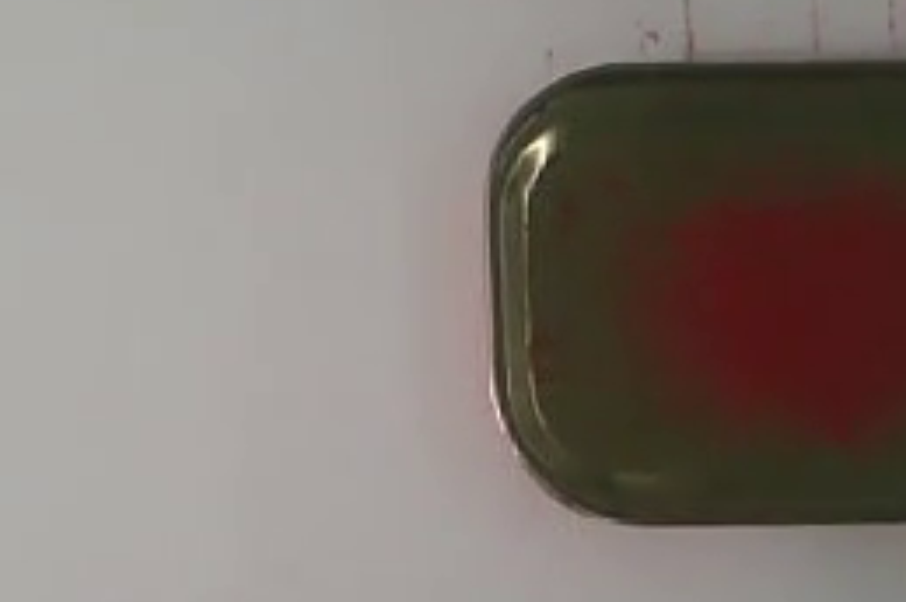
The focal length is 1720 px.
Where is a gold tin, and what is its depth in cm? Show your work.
Pixel: (830, 292)
Opposite edges: (850, 64), (857, 519)
Size in pixels = √((857 − 850)² + (519 − 64)²) = 455 px
True size ≈ 8.6 cm
Depth = focal length × true size ÷ size in pixels = 1720 × 8.6 ÷ 455 = 32.5 cm
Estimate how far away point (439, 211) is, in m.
0.32
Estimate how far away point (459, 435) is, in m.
0.32
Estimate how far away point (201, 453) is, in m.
0.31
